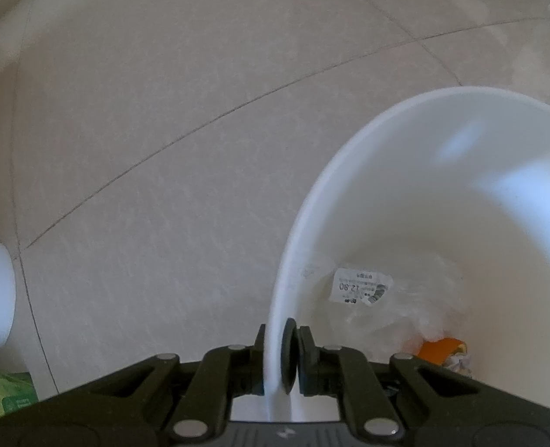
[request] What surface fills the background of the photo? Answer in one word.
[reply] Floor
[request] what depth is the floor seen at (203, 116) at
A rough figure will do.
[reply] Roughly 38 cm.
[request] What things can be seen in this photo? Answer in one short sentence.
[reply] A white round container with a clear plastic bag and an orange item inside, a black gripper, a tiled floor, and parts of a white object and a green item at the left edge.
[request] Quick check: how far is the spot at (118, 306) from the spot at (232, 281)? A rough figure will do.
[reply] Around 14 cm, point to point.
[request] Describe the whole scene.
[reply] A black gripper at the bottom of the view is at the rim of a white round container. Inside the container are a crumpled clear plastic bag with a white printed label and something orange. Around it is a light grey-beige floor with dark seams, and a white object and a green item are partly visible at the left edge.
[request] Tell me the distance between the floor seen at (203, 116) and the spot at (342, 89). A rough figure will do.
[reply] Looks like 17 cm.
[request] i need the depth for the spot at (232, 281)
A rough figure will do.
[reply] I'd estimate 31 cm.
